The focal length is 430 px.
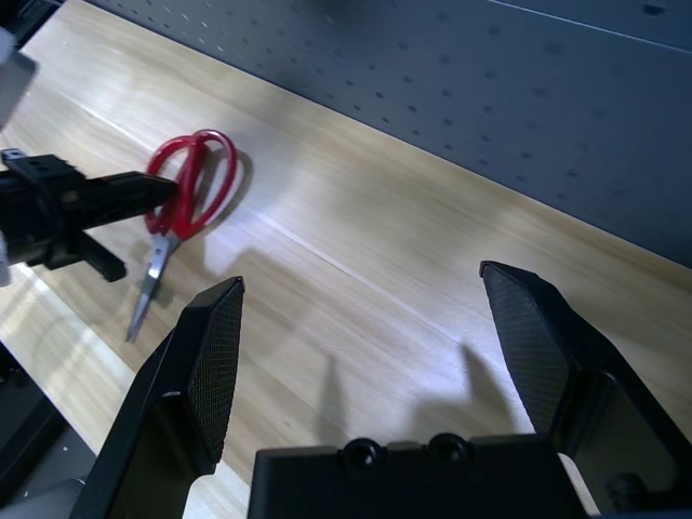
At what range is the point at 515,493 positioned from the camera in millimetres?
58

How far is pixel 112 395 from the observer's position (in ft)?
0.92

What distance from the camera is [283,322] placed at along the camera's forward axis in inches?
10.76

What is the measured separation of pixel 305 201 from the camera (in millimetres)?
300

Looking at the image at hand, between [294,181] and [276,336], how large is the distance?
112 millimetres

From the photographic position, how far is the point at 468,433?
227mm

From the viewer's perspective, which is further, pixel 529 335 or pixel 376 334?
pixel 376 334

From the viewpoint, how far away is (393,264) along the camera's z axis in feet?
0.89

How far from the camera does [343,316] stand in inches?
10.49

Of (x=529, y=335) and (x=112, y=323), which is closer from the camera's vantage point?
(x=529, y=335)

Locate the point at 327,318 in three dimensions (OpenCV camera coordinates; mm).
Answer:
(-8, 37, 268)

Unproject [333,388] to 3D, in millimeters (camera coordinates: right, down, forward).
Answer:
(-4, 77, 252)

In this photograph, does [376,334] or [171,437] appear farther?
[376,334]

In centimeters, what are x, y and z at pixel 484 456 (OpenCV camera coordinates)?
(2.1, 2.9, 6.3)

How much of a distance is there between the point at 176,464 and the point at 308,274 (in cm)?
19.9

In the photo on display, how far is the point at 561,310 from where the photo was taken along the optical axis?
0.09 meters

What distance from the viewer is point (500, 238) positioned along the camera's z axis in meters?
0.26

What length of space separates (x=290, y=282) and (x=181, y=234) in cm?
9.0

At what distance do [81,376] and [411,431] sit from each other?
22.5 centimetres

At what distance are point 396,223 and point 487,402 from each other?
12.1cm

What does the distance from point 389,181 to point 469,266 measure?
0.261 feet
